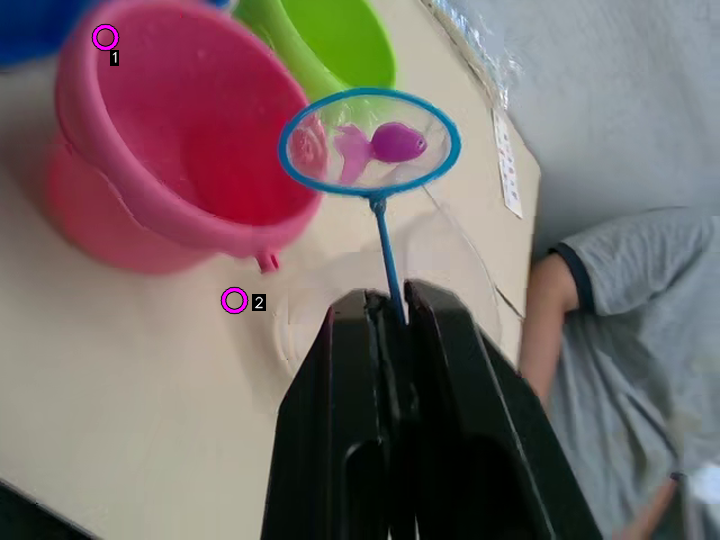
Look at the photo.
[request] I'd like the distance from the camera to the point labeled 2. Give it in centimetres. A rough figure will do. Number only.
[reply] 28
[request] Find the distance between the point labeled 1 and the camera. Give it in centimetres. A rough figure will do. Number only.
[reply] 16
